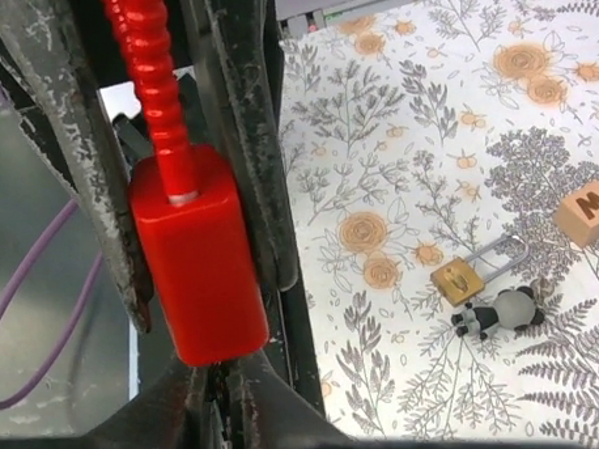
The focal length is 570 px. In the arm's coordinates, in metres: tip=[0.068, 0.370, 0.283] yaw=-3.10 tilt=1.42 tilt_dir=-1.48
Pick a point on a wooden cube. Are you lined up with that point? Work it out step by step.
Wooden cube: pixel (593, 210)
Spot straight below the gripper: (219, 337)
Offset right in the image: about 0.194 m
Offset up in the image: about 0.175 m
Image right, in the arm's axes = (cos(yaw), sin(yaw)) = (cos(-3.10), sin(-3.10)) = (-0.999, -0.042)
Image up, in the arm's axes = (-sin(yaw), cos(yaw)) = (0.042, -0.999)
Move = offset right * image right + offset up * image up = 0.194 * (-0.999, -0.042) + 0.175 * (0.042, -0.999) = (-0.186, -0.183) m
Goal = tip + move = (0.068, 0.370) + (-0.186, -0.183) = (-0.118, 0.187) m
Distance to move = sqrt((-0.186)^2 + (-0.183)^2) = 0.261 m
Lined up (within 0.02 m)? 0.261 >= 0.02, so no
